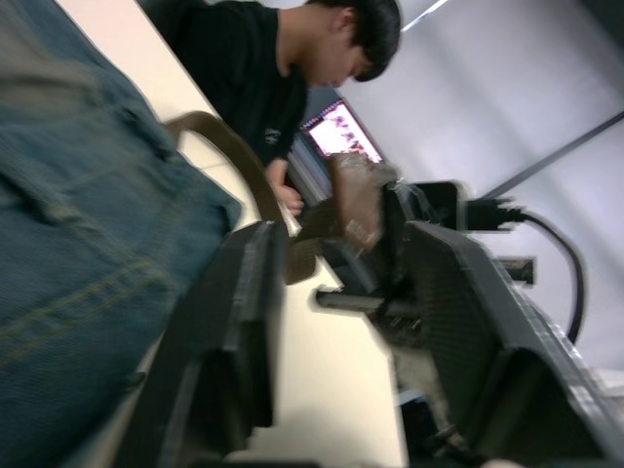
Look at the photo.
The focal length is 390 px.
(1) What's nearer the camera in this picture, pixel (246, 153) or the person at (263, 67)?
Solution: pixel (246, 153)
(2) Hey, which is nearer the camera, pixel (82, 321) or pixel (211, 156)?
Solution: pixel (82, 321)
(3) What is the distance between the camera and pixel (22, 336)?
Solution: 14.5 centimeters
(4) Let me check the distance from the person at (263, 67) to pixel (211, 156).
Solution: 51.2 centimeters
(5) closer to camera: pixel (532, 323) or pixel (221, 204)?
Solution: pixel (532, 323)
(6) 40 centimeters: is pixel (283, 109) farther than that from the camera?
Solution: yes
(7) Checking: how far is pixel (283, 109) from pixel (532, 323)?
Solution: 94.8 centimeters
